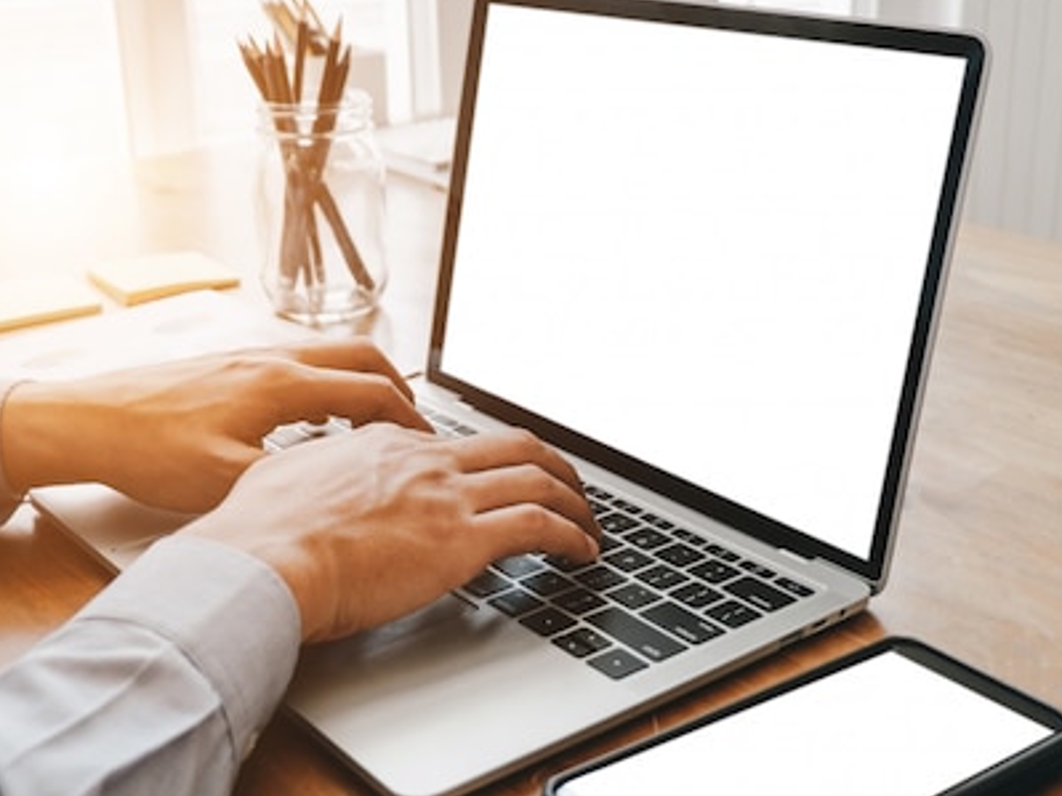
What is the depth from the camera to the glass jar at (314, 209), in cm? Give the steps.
Edges: (310, 104), (315, 327)
Actual size across the view ≈ 18.2 cm
Apparent size = √((315 - 310)² + (327 - 104)²) = 223 px
Focal length ≈ 1460 px
Depth = focal length · actual size / apparent size = 1460 · 18.2 / 223 = 119.2 cm
